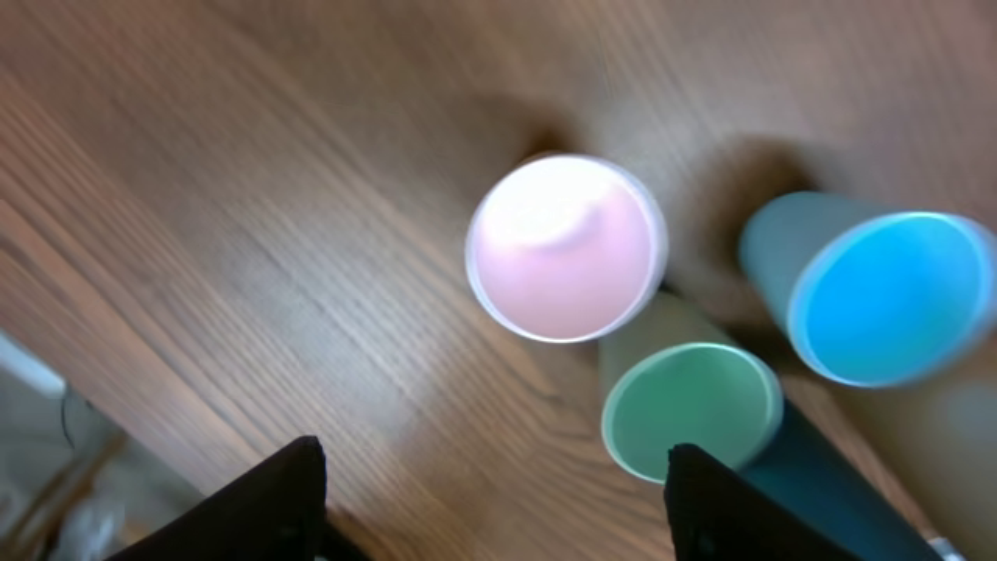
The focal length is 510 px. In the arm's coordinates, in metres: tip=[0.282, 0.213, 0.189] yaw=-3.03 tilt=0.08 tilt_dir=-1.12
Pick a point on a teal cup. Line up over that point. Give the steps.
Teal cup: pixel (870, 275)
Where the gripper would land: (509, 211)
Offset right in the picture ≈ 0.166 m
Offset up in the picture ≈ -0.013 m
Picture right, in the arm's axes = (cos(yaw), sin(yaw)) = (cos(-3.03), sin(-3.03)) = (-0.994, -0.111)
Picture up, in the arm's axes = (-sin(yaw), cos(yaw)) = (0.111, -0.994)
Move = offset right * picture right + offset up * picture up = 0.166 * (-0.994, -0.111) + (-0.013) * (0.111, -0.994) = (-0.166, -0.006) m
Target = tip + move = (0.282, 0.213) + (-0.166, -0.006) = (0.116, 0.207) m
Length of the move = sqrt((-0.166)^2 + (-0.006)^2) = 0.166 m
Lined up already (within 0.02 m)? 0.166 >= 0.02, so no
